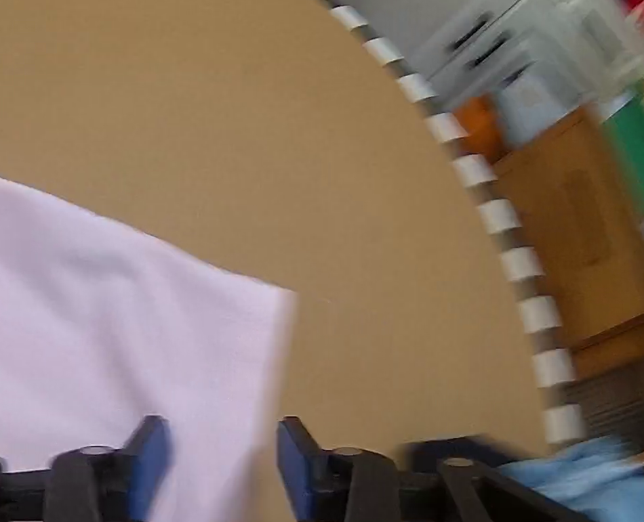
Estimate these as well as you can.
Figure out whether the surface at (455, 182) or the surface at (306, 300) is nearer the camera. The surface at (306, 300).
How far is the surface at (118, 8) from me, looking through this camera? Approx. 10.9 inches.
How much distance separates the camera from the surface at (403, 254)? Approx. 13.1 inches.
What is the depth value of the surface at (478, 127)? Approx. 40.1 inches.
